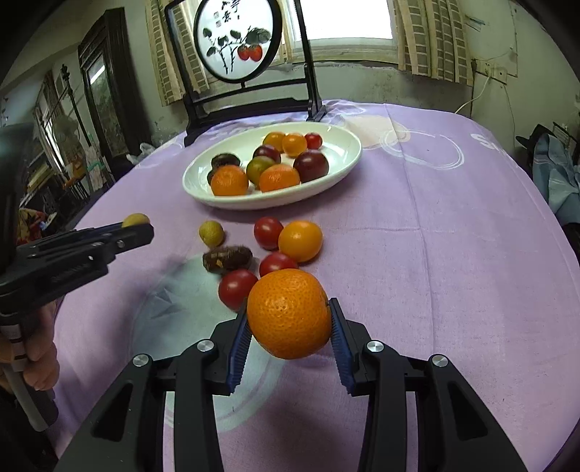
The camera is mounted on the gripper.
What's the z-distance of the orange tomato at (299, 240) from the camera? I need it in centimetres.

17.5 cm

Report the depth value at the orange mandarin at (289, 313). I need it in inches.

3.5 in

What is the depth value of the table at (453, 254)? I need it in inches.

6.5 in

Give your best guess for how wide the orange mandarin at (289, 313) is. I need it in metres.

0.037 m

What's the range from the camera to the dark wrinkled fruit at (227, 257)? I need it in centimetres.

16.4 cm

